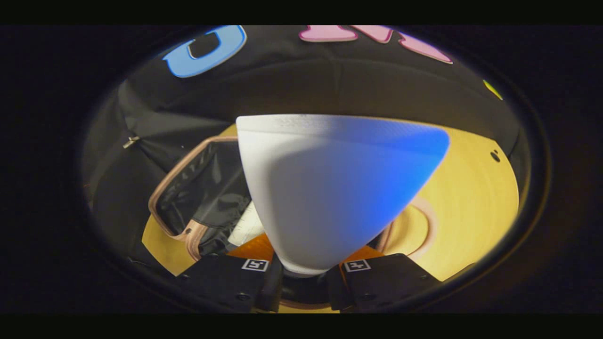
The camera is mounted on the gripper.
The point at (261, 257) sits 8.6 centimetres from the camera.
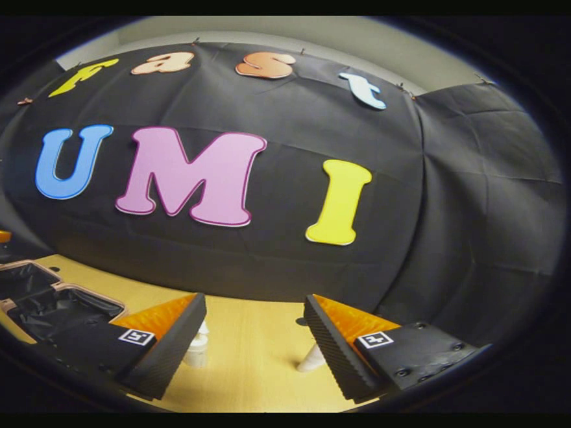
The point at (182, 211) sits 45.0 centimetres from the camera.
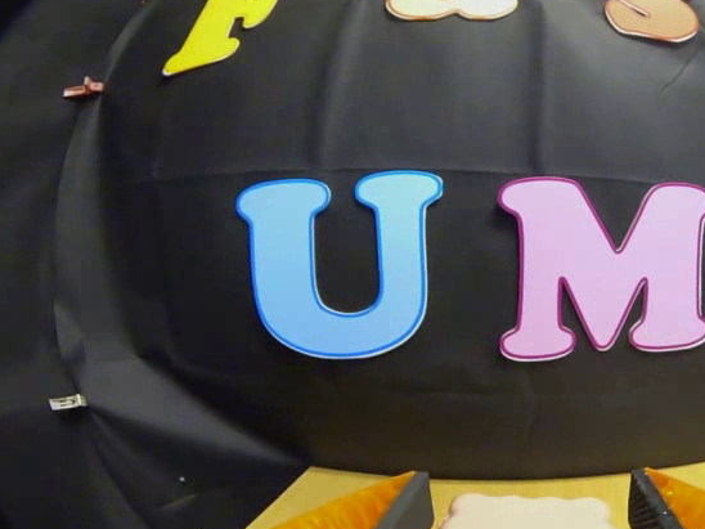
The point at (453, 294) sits 62.5 centimetres from the camera.
